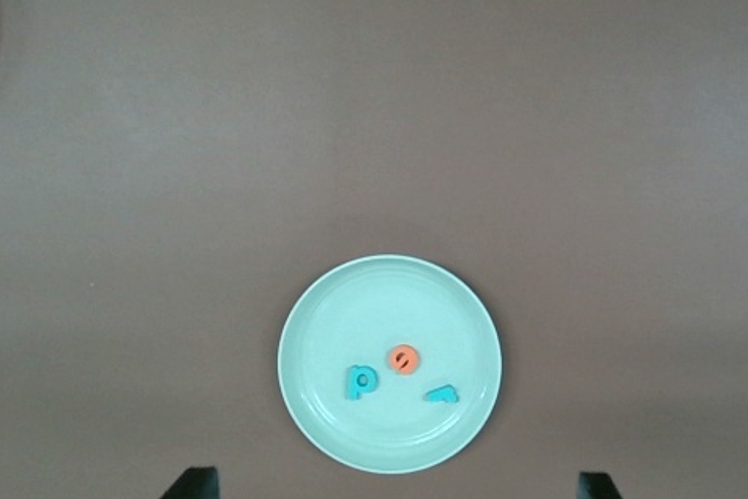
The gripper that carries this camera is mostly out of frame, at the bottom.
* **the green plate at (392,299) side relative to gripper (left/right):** Left
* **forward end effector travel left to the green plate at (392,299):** 15 in
